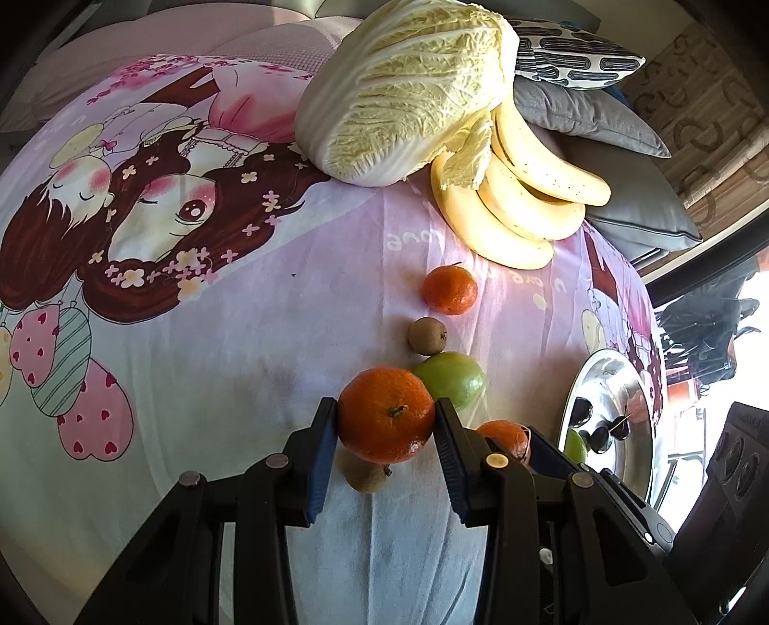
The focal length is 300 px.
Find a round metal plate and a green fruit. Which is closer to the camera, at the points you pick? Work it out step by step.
Round metal plate: at (607, 381), depth ≈ 26.1 cm
Green fruit: at (455, 376), depth ≈ 16.4 cm
Depths: 16.4 < 26.1
Answer: green fruit
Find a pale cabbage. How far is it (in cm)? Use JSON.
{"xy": [415, 83], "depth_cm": 11.5}
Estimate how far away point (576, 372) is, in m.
0.242
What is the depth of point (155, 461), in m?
0.113
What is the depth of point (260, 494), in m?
0.064
